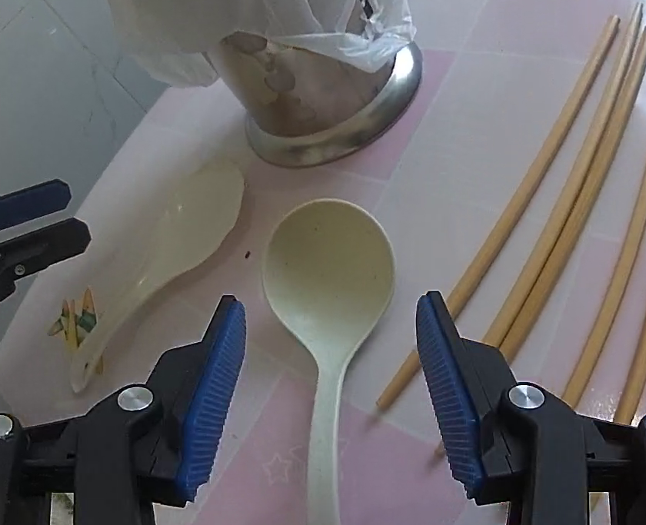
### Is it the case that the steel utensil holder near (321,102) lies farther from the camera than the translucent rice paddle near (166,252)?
No

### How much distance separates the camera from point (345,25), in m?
I'd say 0.185 metres.

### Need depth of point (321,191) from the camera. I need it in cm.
24.5 centimetres or so.

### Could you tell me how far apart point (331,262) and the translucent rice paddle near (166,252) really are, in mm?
I get 126 millimetres.

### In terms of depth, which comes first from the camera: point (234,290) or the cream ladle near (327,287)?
The cream ladle near (327,287) is in front.

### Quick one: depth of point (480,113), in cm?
Maybe 22.1 centimetres.

